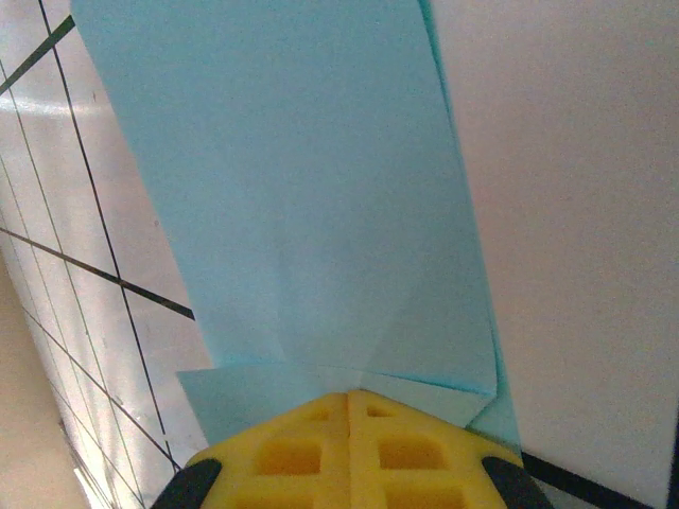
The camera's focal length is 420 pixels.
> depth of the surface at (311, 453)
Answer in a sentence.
Looking through the camera, the surface at (311, 453) is about 0.071 m away.
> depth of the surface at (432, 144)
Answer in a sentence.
Looking through the camera, the surface at (432, 144) is about 0.061 m away.
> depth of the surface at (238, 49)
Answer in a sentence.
Looking through the camera, the surface at (238, 49) is about 0.085 m away.
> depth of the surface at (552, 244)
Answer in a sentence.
Looking through the camera, the surface at (552, 244) is about 0.054 m away.
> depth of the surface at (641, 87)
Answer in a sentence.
Looking through the camera, the surface at (641, 87) is about 0.043 m away.
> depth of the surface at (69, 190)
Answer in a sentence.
Looking through the camera, the surface at (69, 190) is about 0.205 m away.
